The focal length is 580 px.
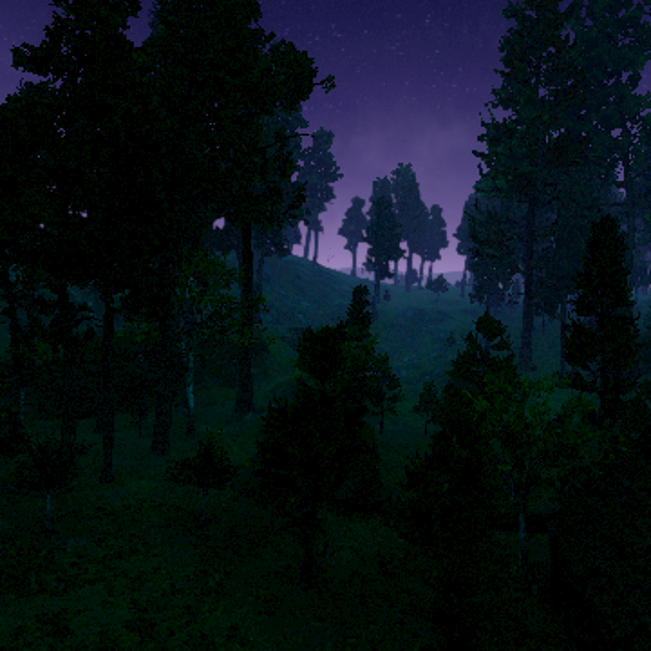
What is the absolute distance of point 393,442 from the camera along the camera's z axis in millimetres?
56581

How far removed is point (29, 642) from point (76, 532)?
11816 millimetres

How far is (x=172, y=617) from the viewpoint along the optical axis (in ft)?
73.8

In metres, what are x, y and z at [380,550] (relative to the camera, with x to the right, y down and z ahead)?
(3.14, 12.36, 32.04)

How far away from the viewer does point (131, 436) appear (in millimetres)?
52100

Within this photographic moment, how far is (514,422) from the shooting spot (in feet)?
89.4

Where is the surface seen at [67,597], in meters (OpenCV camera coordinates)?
(-10.19, 10.86, 24.23)

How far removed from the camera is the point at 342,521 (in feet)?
120

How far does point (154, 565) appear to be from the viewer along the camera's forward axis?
27.7 metres

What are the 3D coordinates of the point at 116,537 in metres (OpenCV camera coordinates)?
(-10.68, 10.98, 31.12)

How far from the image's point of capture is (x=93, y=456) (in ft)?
144

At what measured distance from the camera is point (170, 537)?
31.4 m

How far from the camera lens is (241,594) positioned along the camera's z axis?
24.7 m
